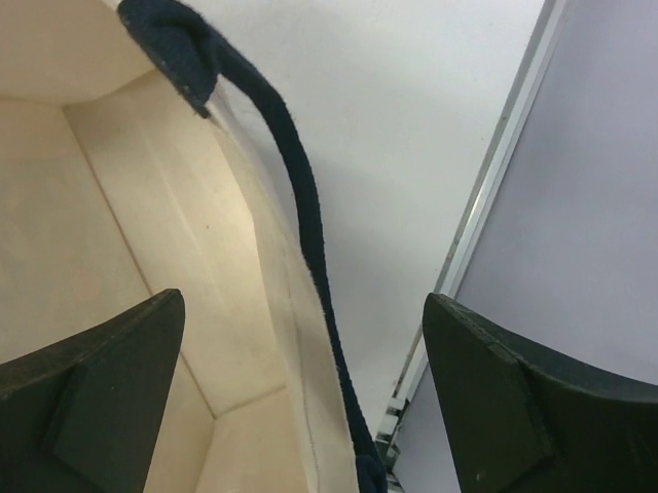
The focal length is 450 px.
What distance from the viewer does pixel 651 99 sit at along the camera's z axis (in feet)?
1.099

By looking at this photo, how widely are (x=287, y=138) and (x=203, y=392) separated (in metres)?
0.276

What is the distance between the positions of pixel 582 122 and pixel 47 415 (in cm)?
44.5

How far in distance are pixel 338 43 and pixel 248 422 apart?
1.118ft

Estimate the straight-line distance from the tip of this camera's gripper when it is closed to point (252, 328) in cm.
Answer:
27.6

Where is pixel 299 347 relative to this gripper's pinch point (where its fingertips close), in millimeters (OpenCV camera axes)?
(-3, 23, 30)

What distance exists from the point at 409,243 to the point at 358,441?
0.871 feet

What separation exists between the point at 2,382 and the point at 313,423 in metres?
0.133

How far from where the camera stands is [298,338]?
177 mm

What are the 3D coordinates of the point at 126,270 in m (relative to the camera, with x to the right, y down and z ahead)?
(-0.175, 0.021, 0.379)

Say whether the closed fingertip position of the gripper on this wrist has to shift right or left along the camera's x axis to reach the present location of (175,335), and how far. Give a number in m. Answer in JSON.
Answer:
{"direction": "left", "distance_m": 0.040}

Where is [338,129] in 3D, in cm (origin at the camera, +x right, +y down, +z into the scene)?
(0.8, -10.3, 39.6)

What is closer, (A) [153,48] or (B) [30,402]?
(B) [30,402]

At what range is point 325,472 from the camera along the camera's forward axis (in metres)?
0.183

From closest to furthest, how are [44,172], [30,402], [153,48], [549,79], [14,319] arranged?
[30,402] → [153,48] → [14,319] → [44,172] → [549,79]

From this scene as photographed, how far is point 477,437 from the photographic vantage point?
0.104m

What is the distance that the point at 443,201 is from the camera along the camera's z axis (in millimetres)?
421

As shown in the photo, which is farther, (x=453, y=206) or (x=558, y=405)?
(x=453, y=206)

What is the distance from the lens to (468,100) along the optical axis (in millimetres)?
407

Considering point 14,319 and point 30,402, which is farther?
point 14,319

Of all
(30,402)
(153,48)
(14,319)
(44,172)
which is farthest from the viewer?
(44,172)

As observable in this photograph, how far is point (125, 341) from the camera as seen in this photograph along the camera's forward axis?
0.100 m

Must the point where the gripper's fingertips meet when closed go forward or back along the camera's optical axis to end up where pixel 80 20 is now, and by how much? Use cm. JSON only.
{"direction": "forward", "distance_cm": 6.1}

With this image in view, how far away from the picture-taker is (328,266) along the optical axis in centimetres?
41.6

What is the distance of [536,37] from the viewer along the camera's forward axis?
0.416 m

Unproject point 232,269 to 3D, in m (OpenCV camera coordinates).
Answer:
(-0.087, 0.021, 0.400)
